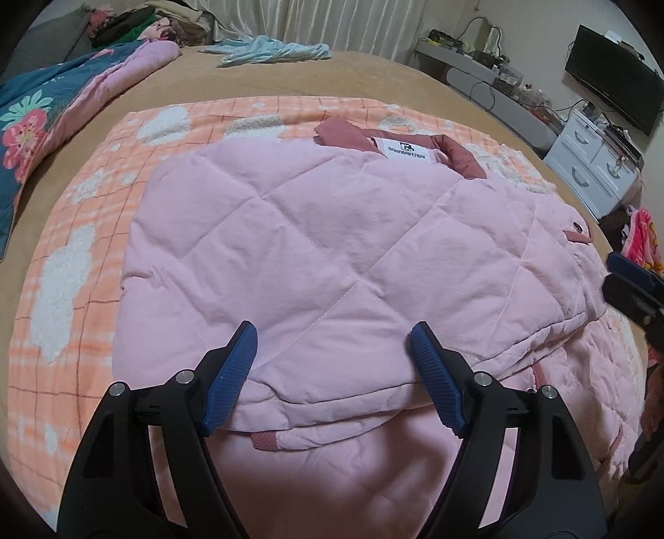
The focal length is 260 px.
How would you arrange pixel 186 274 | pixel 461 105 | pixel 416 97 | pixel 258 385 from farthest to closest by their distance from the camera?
1. pixel 461 105
2. pixel 416 97
3. pixel 186 274
4. pixel 258 385

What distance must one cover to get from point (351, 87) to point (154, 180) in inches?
22.79

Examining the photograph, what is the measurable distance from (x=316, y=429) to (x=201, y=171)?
0.160m

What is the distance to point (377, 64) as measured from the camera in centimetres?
92.0

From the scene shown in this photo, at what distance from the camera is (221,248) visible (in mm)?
118

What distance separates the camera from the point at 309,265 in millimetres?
118

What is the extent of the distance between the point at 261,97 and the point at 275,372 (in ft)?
1.582

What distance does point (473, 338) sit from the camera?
4.20 inches

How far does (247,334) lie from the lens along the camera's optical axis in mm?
95

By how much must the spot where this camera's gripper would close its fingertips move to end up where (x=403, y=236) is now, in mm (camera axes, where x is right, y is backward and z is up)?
(39, -3, 50)

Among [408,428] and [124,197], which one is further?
[124,197]

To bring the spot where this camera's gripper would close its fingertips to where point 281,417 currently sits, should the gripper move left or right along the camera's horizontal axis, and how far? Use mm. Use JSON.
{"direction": "left", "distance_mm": 19}

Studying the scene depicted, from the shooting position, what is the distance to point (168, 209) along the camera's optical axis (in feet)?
0.405

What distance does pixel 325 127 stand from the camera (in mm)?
272

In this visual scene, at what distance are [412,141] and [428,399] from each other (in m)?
0.339

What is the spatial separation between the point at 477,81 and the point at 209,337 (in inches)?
87.40

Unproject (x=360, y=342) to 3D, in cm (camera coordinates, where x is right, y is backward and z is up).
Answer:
(1.2, -10.3, -3.3)

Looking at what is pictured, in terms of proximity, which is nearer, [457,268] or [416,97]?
[457,268]

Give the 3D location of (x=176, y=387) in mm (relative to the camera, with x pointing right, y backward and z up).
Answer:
(-49, -63, -39)

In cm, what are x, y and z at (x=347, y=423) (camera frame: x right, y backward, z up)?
(0.7, -9.8, -7.1)

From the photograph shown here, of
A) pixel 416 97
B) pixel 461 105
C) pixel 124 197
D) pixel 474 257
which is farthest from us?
pixel 461 105

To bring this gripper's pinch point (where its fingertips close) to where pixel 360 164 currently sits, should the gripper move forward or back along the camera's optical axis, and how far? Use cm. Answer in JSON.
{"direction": "forward", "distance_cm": 3.9}

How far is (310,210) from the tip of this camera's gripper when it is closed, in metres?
0.065

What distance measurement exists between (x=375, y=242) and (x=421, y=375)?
6.9 cm

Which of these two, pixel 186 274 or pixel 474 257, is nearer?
pixel 186 274

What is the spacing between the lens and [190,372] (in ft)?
0.232

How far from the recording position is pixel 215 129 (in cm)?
29.9
